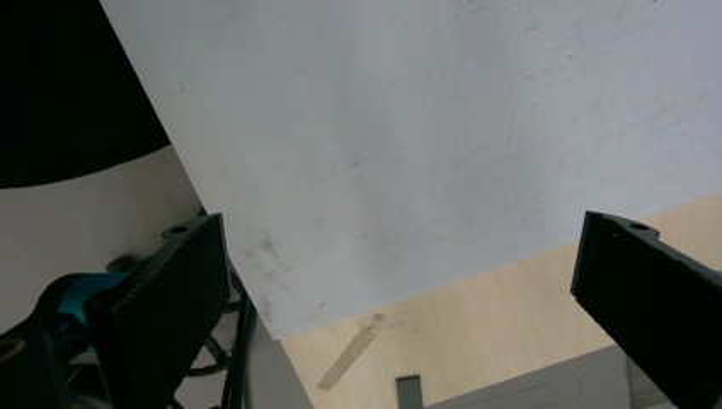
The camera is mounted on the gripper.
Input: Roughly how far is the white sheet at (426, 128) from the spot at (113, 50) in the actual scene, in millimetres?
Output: 230 mm
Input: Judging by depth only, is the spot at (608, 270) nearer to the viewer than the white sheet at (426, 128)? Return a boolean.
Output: true
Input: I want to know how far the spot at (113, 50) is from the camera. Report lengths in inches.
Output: 10.4 in
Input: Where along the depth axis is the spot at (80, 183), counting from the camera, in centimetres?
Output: 89.7 cm
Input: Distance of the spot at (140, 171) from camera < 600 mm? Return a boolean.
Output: false
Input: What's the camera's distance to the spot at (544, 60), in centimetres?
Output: 22.0 cm
